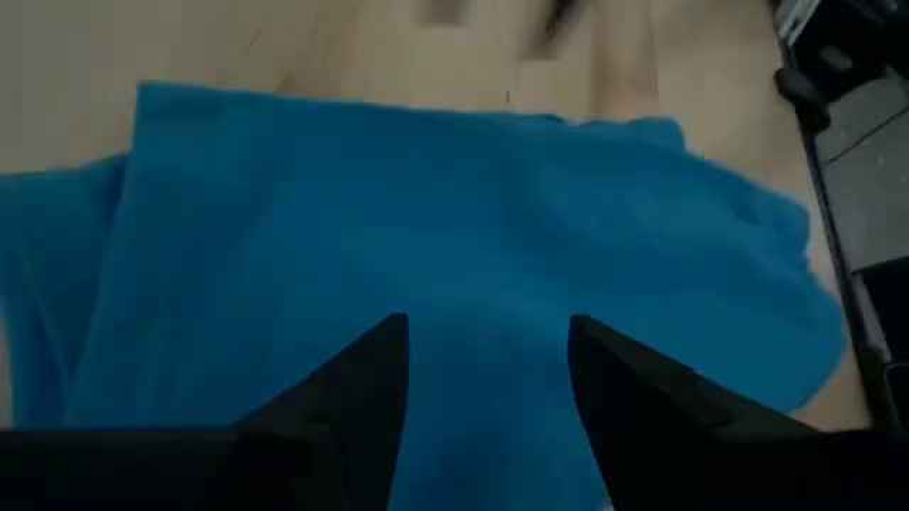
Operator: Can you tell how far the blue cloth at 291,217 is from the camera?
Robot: 141 mm
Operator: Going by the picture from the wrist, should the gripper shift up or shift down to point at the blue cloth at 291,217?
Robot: Up
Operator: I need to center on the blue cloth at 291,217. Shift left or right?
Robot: Left
